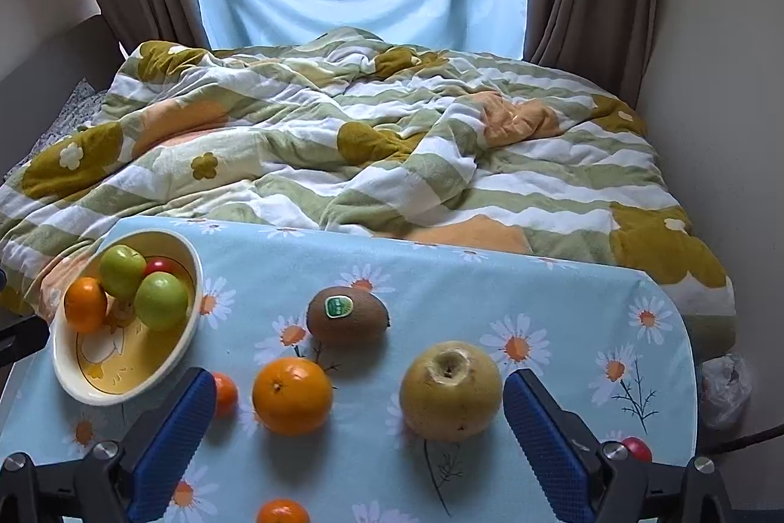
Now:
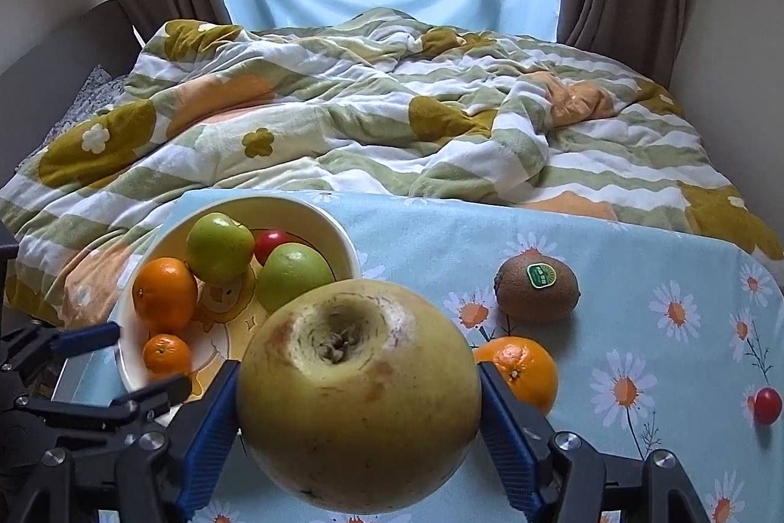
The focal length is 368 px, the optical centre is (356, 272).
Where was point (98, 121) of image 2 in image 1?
[74, 139]
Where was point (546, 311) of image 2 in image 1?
[345, 338]
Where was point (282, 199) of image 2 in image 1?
[167, 234]
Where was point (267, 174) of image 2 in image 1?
[210, 195]
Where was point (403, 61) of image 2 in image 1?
[355, 83]
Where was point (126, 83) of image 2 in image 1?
[104, 101]
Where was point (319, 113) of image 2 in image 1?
[258, 139]
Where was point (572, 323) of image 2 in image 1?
[382, 349]
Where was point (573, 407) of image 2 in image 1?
[367, 425]
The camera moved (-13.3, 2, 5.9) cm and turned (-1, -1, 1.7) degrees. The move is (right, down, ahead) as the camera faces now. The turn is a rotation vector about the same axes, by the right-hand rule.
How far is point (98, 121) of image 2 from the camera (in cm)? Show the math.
Match in image 1: (74, 139)
Lens distortion: too large to triangulate
Estimated depth: about 67.3 cm
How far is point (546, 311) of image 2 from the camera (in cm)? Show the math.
Match in image 1: (345, 338)
Lens distortion: too large to triangulate
Estimated depth: about 22.5 cm
